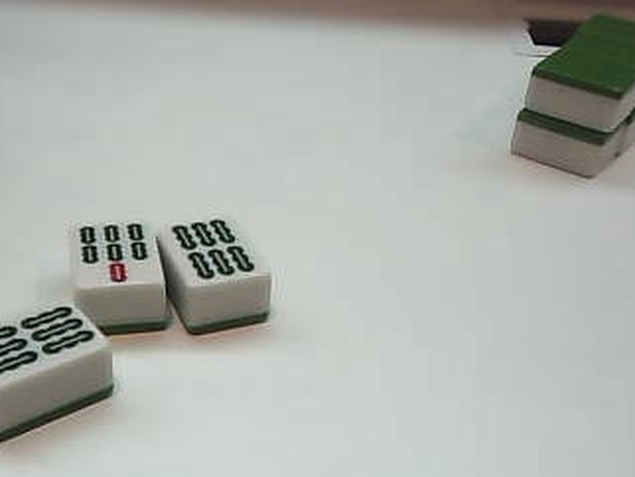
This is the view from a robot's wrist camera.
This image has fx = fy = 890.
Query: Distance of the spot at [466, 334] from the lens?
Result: Estimated at 336 mm.
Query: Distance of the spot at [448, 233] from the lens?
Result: Estimated at 397 mm.
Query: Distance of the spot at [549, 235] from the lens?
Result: Estimated at 402 mm.
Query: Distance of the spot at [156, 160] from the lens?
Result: Estimated at 432 mm.
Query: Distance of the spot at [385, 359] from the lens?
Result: Estimated at 319 mm.
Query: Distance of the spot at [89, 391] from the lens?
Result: Estimated at 281 mm.
